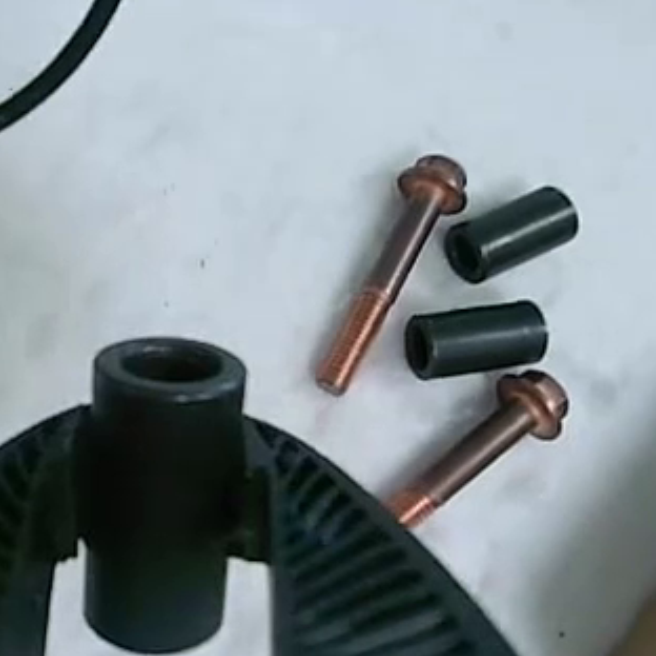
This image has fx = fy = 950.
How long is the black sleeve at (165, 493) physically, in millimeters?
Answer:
42 millimeters
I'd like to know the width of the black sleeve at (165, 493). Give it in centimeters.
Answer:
2.2 centimeters
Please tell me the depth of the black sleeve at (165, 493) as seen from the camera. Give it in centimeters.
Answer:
11.8 centimeters
